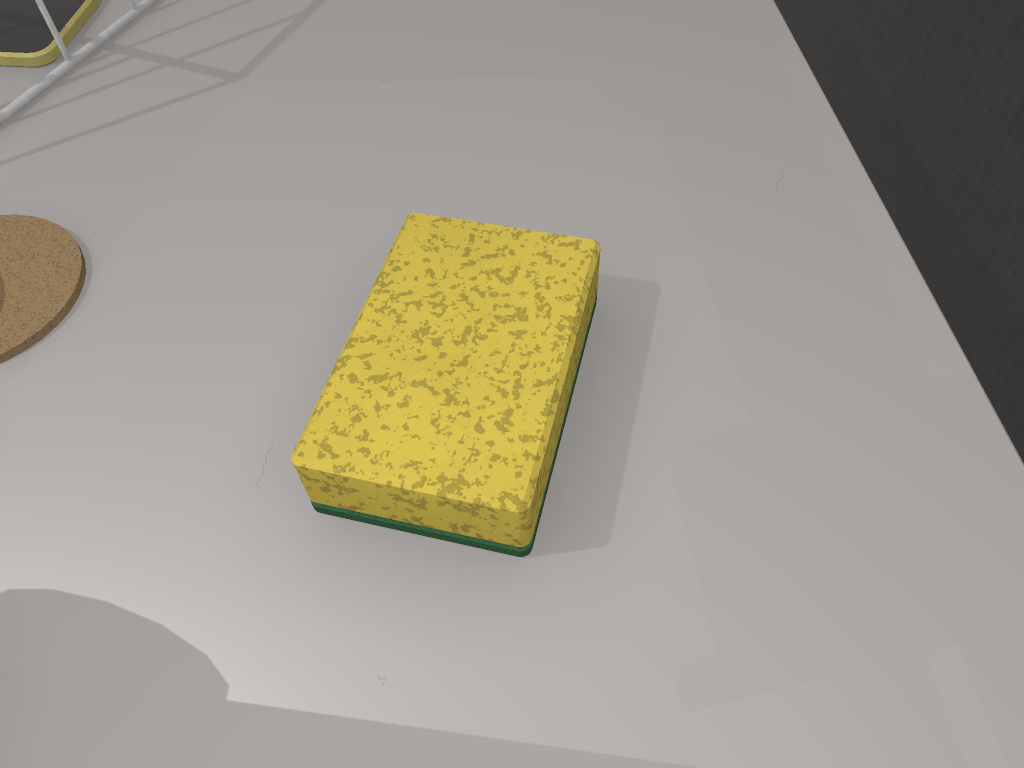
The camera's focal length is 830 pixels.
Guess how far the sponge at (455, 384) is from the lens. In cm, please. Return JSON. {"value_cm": 26.0}
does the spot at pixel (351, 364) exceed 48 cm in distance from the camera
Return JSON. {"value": false}
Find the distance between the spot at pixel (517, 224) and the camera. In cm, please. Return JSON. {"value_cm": 35.0}
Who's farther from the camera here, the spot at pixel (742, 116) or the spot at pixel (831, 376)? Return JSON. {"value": "spot at pixel (742, 116)"}
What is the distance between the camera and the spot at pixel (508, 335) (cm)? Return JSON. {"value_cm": 27.1}
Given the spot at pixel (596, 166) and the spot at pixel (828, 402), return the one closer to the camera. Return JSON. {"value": "spot at pixel (828, 402)"}
